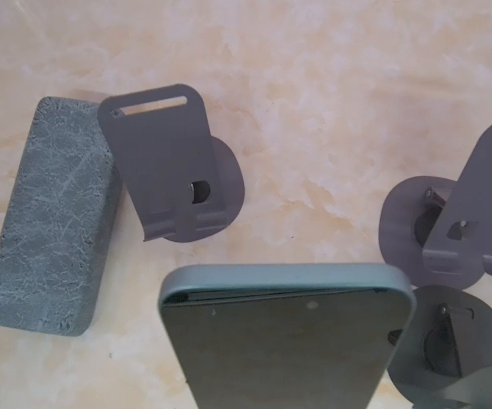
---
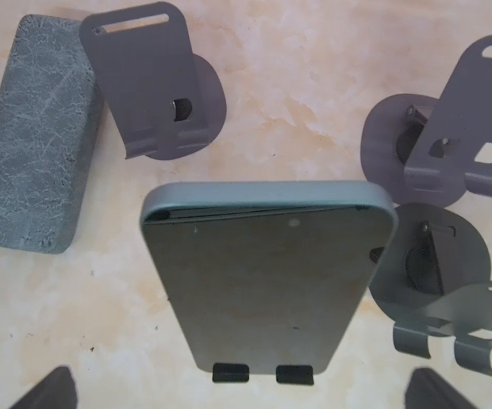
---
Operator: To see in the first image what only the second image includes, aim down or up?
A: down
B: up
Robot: A: down
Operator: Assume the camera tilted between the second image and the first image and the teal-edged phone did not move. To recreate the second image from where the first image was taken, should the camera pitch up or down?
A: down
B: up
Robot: A: down
